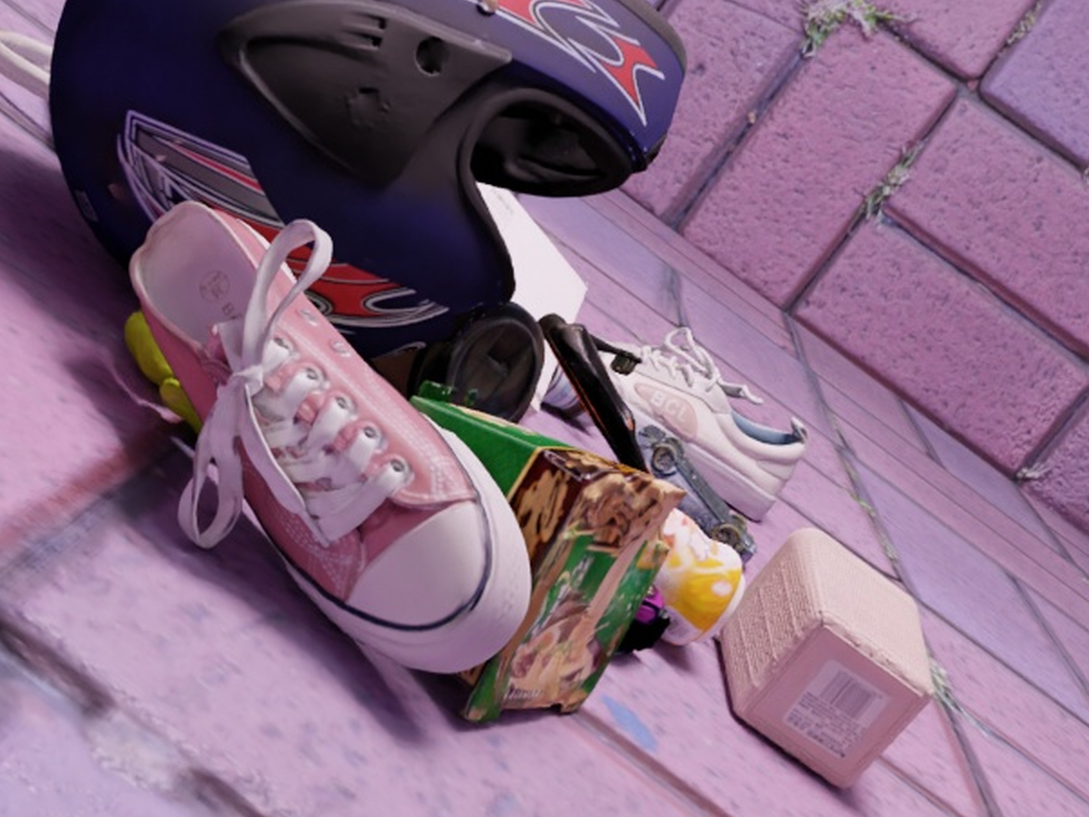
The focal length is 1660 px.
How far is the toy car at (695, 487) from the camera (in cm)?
116.9
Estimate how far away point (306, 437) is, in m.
0.61
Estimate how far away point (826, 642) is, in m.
0.87
